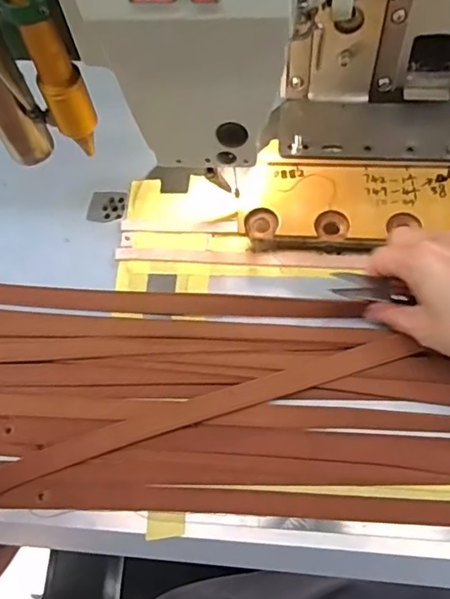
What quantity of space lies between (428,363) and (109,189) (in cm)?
28.2

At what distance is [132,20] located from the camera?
26.5 centimetres

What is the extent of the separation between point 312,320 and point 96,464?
0.175 metres

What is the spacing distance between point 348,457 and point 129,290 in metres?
0.199

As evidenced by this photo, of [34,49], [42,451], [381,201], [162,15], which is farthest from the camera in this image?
[381,201]

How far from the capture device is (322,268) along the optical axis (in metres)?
0.402

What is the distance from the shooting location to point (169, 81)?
303 mm

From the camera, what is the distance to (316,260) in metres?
0.408

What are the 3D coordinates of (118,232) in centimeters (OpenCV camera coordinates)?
(-8.3, -4.8, 43.7)

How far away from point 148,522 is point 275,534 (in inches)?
3.20

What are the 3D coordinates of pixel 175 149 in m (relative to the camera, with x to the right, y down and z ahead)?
(-0.029, -0.087, 0.345)

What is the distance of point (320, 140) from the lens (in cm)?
41.5

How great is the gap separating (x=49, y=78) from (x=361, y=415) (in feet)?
0.914

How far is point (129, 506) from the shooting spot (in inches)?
13.04

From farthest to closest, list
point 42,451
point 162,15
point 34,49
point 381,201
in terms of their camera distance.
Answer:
point 381,201
point 42,451
point 34,49
point 162,15

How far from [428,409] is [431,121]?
8.54 inches

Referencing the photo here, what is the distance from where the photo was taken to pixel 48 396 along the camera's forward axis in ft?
1.221

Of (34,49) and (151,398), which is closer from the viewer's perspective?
(34,49)

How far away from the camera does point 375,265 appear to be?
0.353 m

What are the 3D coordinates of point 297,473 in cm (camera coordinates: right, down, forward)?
(4.6, 11.3, 33.2)

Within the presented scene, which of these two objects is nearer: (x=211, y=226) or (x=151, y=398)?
(x=151, y=398)

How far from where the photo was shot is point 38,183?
18.35 inches

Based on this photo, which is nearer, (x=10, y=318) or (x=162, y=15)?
(x=162, y=15)
